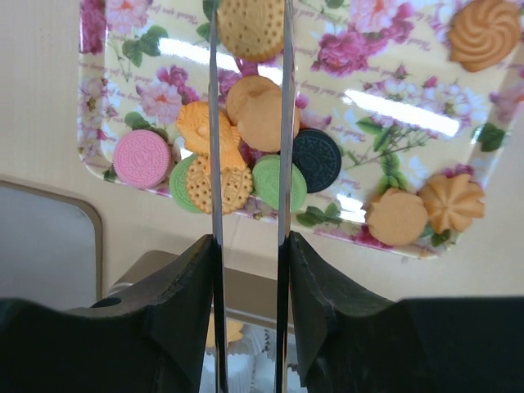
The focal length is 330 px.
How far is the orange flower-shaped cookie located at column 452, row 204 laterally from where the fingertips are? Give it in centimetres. right: 13.5
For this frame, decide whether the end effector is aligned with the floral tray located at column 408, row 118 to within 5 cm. No.
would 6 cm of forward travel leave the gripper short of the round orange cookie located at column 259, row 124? Yes.
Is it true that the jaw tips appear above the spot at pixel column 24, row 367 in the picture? Yes.
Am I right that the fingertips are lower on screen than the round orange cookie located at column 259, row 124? Yes.
